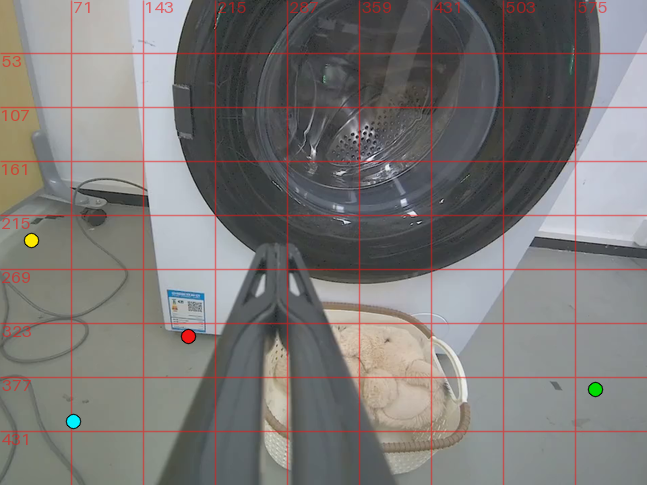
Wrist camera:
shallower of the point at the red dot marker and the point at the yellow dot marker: The point at the red dot marker.
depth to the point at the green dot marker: 29 inches.
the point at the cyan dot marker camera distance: 19 inches.
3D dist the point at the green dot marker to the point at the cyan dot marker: 40 inches.
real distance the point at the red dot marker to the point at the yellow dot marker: 24 inches.
